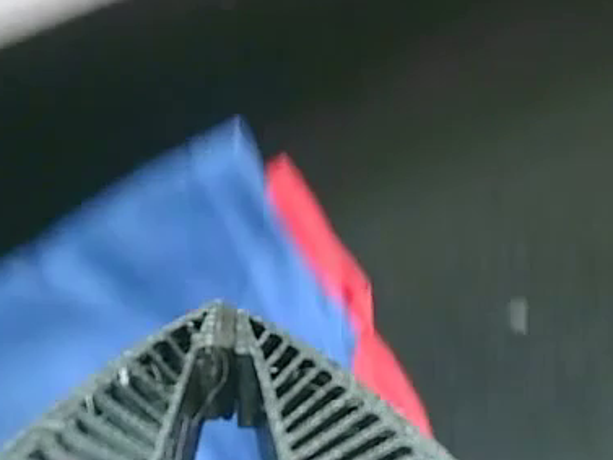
**Does the red shirt located at (369, 334) or the spot at (392, 59) sit farther from the camera?**
spot at (392, 59)

**please estimate depth for the spot at (539, 147)
(Unit: cm) Number only.**
34.1

**Along the viewing direction, how far away is the spot at (514, 169), in cm? Number only.**
33.5

